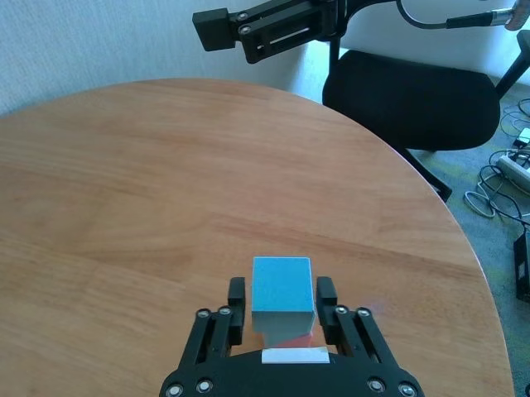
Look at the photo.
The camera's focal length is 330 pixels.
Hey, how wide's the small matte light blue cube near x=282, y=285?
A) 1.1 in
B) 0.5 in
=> A)
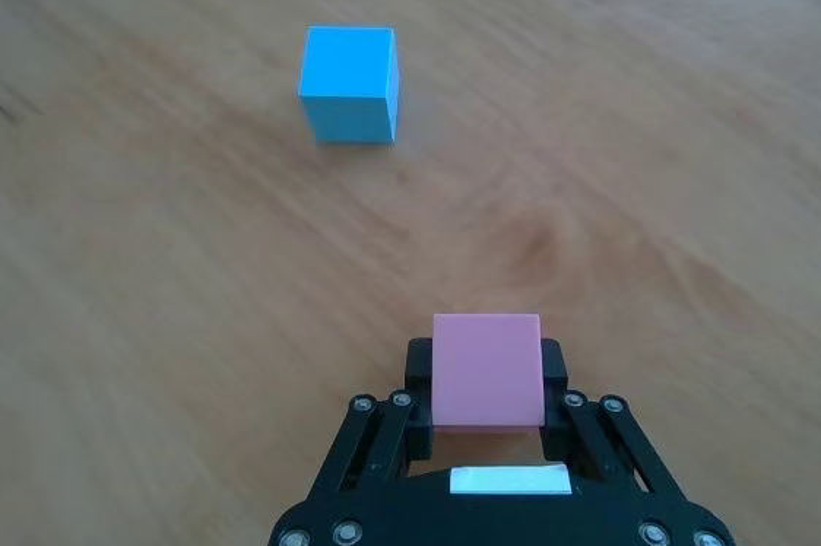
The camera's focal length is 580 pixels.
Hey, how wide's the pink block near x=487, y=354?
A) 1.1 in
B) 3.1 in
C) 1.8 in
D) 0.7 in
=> A)
